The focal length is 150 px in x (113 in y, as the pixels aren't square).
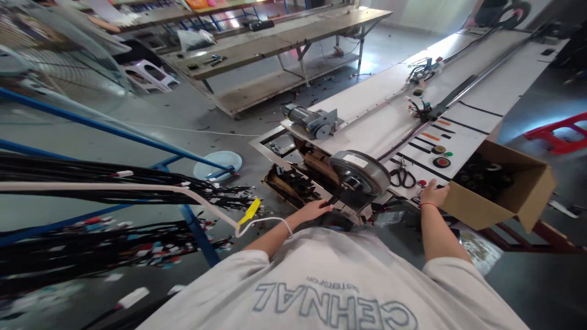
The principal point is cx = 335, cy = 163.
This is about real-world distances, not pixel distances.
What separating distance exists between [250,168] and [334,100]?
145.0cm

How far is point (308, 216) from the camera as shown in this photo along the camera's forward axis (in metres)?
0.428

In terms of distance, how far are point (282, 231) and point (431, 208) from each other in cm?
43.5

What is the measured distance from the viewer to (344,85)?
218.0cm

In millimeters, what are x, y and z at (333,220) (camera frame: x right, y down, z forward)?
(-16, 663, 1270)

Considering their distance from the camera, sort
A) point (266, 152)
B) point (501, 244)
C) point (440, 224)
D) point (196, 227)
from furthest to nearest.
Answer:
point (501, 244), point (196, 227), point (266, 152), point (440, 224)

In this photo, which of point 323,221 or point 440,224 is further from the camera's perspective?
point 323,221

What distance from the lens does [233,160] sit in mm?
1601

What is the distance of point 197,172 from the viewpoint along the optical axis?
5.606 ft

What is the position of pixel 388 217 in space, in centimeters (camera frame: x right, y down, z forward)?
(45.2, 61.0, 124.4)

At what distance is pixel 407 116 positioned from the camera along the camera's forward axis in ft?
2.470

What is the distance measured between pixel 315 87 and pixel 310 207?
2.552m

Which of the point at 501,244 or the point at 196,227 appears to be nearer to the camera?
the point at 196,227

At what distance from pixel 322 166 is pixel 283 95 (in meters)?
2.052

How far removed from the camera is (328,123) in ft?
2.126

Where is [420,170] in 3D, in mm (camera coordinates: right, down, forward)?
(346, 41, 587)

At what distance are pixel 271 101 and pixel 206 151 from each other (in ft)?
4.139

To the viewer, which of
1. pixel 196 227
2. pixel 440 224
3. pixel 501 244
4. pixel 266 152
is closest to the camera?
pixel 440 224

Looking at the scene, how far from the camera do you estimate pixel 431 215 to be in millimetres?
412

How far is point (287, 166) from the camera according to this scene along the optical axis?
63.2cm

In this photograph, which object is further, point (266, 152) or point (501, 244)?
point (501, 244)

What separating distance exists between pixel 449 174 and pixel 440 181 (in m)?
0.056

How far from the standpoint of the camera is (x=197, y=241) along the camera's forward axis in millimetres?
754
